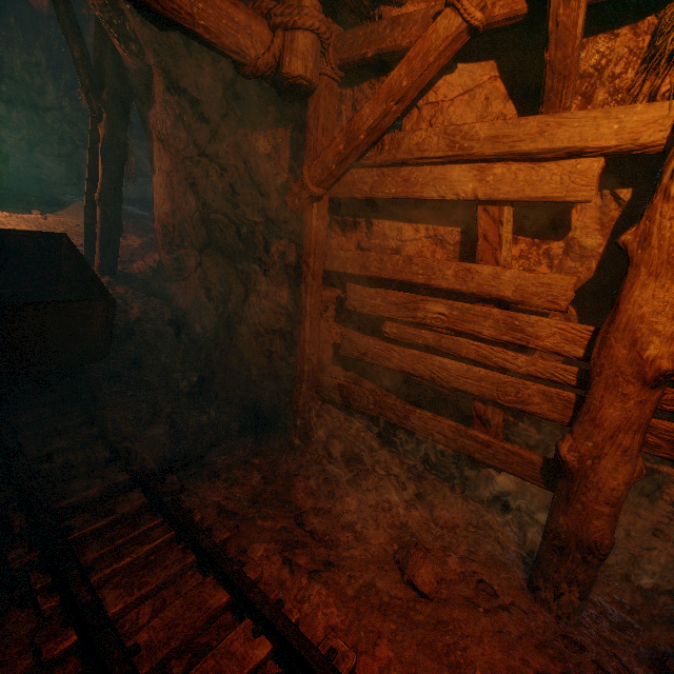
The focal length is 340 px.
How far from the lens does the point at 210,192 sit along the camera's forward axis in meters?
4.63

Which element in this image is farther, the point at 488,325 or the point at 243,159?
the point at 243,159

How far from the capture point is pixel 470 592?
240cm

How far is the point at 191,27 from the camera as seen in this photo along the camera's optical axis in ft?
7.16

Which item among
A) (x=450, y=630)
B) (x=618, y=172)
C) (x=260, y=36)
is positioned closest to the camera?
(x=450, y=630)

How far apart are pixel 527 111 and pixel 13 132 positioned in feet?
37.3

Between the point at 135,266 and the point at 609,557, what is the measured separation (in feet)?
28.4

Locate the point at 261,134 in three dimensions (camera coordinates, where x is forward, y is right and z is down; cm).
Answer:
(378, -84, -227)

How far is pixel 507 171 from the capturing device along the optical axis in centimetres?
235

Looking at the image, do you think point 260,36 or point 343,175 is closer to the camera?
point 260,36

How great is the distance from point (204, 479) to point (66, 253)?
3076 mm

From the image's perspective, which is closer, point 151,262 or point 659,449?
point 659,449

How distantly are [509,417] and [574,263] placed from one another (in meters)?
1.49

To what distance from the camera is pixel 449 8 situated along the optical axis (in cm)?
210

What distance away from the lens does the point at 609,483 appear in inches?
82.0

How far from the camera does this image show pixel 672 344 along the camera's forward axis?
1.82 meters

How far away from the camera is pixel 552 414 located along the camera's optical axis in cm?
245

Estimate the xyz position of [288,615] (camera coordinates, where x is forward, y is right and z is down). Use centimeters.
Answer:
(217, -32, 179)

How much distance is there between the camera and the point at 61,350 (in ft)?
10.8

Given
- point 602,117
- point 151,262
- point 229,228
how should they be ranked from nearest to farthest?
point 602,117, point 229,228, point 151,262

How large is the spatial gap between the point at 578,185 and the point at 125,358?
5431mm

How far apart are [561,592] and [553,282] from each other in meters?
2.14

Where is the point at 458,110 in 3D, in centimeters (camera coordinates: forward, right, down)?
(272, 98, -183)
